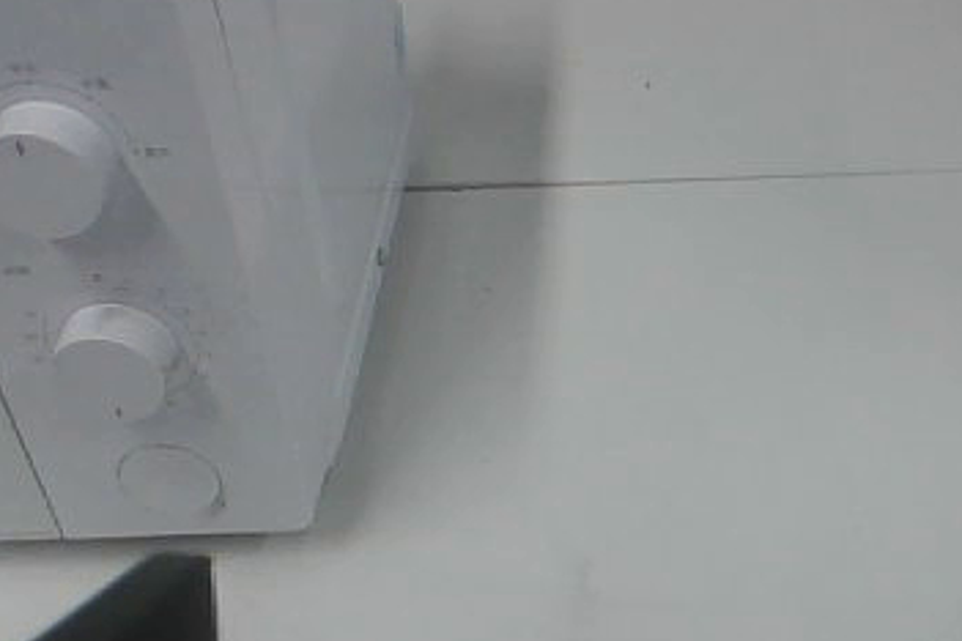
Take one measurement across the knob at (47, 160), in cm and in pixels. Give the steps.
Real span ~ 4.0 cm
Edges: (17, 230), (70, 107)
Span in pixels = sqrt((70 - 17)**2 + (230 - 107)**2) = 134 px
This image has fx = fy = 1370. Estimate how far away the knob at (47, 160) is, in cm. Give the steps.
Distance from the camera = focal length * real span / span in pixels = 1370 * 4.0 / 134 = 40.9 cm
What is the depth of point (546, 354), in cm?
60.0
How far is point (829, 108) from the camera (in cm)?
74.8
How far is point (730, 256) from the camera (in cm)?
65.0
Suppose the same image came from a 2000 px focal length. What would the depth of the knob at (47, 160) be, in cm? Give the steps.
Distance from the camera = focal length * real span / span in pixels = 2000 * 4.0 / 134 = 59.7 cm
